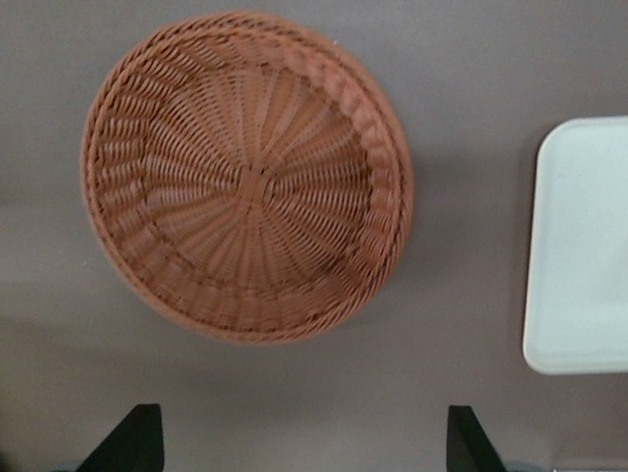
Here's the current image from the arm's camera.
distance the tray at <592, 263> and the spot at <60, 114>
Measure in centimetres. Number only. 54.2
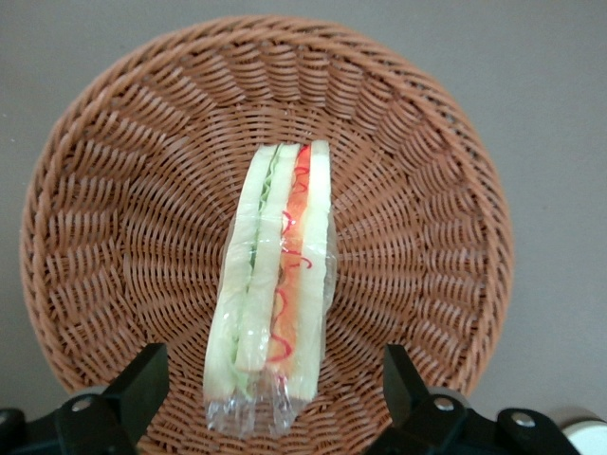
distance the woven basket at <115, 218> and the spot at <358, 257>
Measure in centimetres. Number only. 17.2
